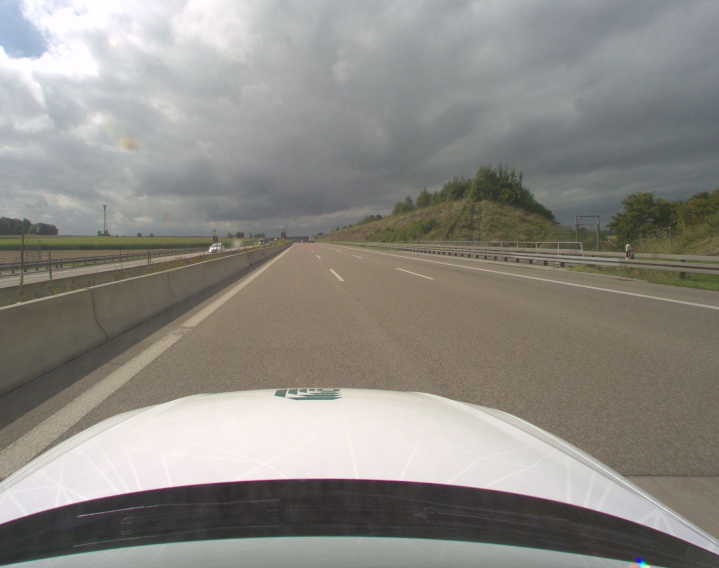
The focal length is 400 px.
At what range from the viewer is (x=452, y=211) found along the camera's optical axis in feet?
206

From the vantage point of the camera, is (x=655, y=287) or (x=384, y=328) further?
(x=655, y=287)

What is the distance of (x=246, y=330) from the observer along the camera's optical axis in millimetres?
6718

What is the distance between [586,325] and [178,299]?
8413 millimetres

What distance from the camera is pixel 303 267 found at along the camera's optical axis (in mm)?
22113

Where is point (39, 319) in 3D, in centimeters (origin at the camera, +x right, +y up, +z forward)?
(-390, -45, 442)

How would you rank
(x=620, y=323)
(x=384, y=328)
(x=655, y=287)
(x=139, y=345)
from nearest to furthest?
(x=139, y=345)
(x=384, y=328)
(x=620, y=323)
(x=655, y=287)

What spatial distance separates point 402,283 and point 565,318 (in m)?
6.42

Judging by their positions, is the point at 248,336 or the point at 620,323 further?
the point at 620,323

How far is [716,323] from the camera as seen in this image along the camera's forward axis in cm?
810

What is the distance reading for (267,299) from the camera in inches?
403

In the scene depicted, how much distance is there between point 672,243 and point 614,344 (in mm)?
18843

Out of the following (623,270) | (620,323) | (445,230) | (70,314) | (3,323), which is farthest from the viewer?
(445,230)

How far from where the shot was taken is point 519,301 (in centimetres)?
1042

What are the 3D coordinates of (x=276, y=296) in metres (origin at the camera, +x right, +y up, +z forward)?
(-2.35, -0.31, 10.87)

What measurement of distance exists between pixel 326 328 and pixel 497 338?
2.69 meters

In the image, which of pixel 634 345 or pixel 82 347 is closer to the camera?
pixel 82 347

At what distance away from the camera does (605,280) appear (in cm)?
1565

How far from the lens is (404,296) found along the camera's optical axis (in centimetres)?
1096

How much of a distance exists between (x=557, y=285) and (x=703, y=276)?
6.53m

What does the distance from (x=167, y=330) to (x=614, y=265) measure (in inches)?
678

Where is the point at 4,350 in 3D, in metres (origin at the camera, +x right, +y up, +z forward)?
(-3.81, -0.72, 3.87)

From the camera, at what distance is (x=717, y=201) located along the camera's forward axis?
2454 cm
